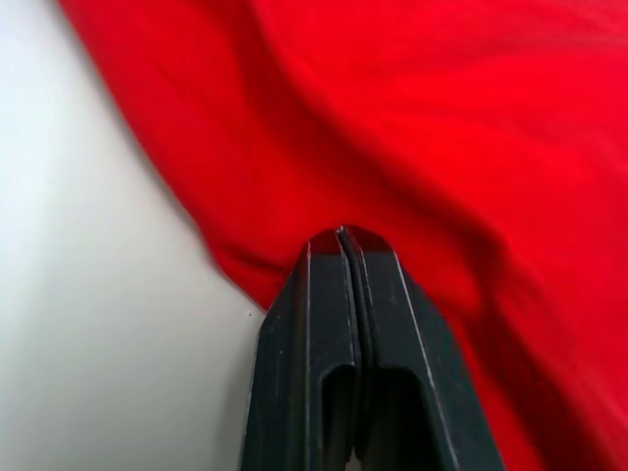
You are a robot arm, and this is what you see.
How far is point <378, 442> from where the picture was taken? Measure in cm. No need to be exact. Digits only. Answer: 6
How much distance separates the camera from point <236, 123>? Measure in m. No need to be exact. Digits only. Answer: 0.11
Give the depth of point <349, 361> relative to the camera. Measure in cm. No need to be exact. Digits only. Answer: 6
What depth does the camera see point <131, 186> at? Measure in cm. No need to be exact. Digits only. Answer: 11
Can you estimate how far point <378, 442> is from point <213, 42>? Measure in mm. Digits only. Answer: 115
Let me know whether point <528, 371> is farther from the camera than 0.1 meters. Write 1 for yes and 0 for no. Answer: 0
